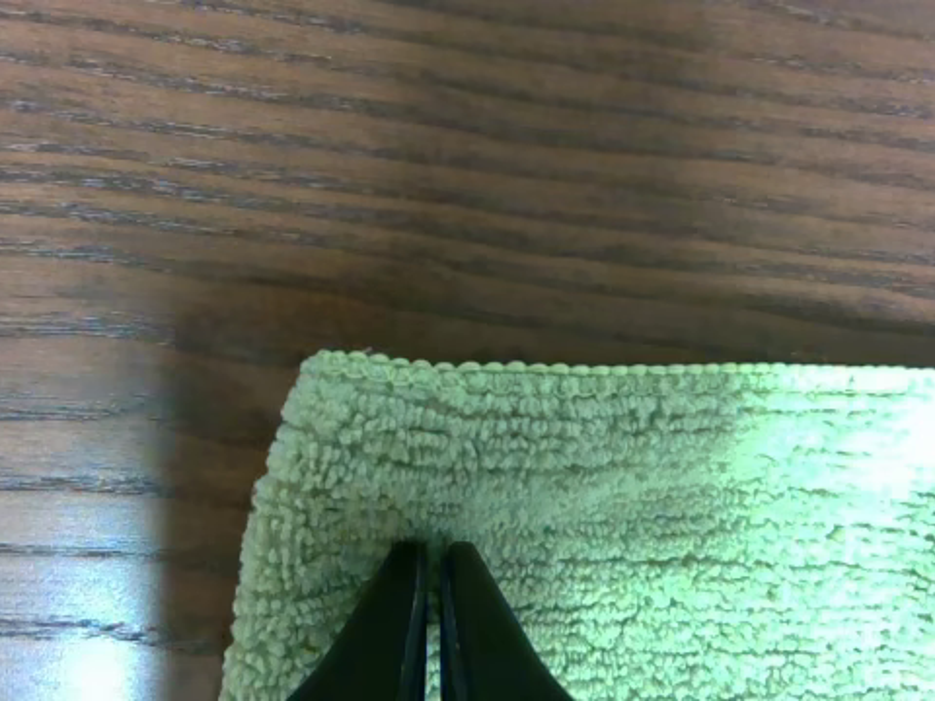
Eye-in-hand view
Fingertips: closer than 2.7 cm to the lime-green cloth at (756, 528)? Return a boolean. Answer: False
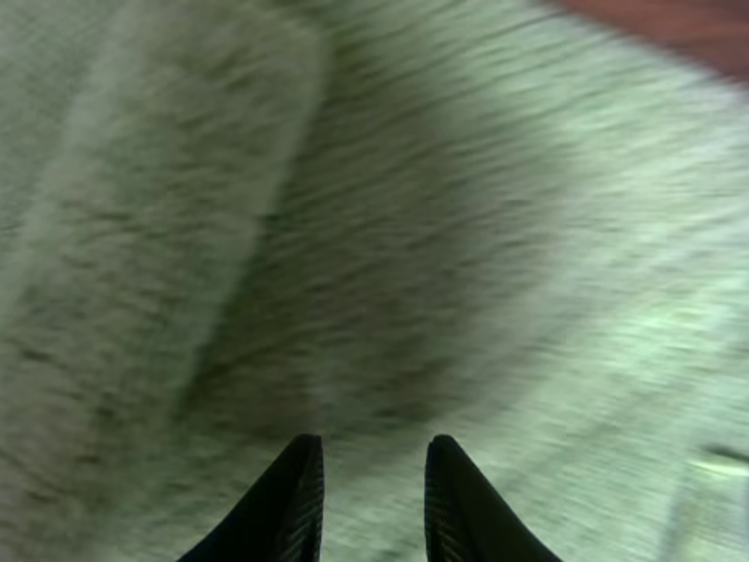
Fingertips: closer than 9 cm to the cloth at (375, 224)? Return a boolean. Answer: True
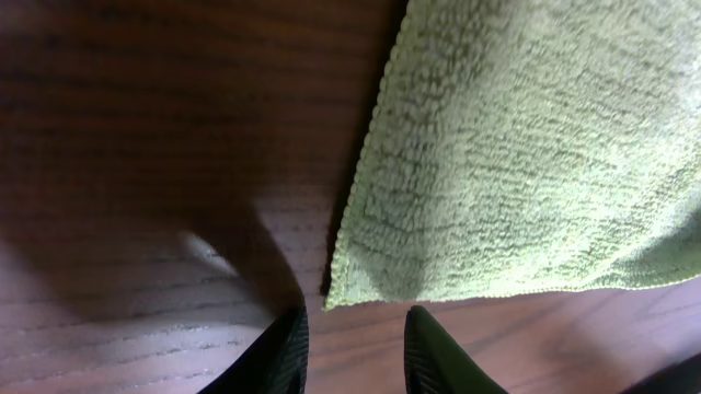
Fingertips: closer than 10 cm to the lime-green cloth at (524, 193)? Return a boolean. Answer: True
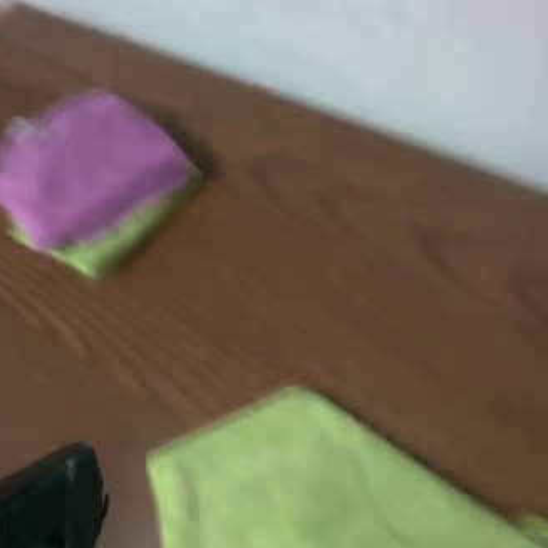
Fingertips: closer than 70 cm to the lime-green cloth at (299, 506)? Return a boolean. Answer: True
